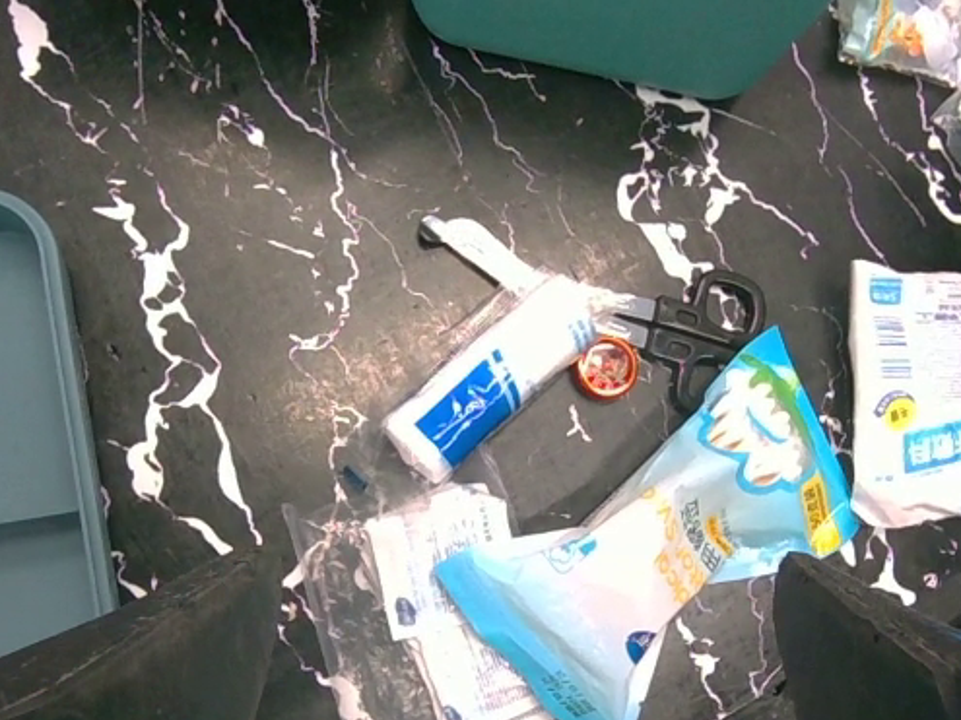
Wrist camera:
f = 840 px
If a robot that mixes up left and right were told to grab the one on the left in this view, which of the white pouch at <954, 451> or the blue pouch at <571, 596> would it grab?
A) the blue pouch B) the white pouch
B

In a left-right flipped copy of this picture, which side would the white pouch at <954, 451> be on relative to the blue pouch at <571, 596>, right or left?
A) right B) left
B

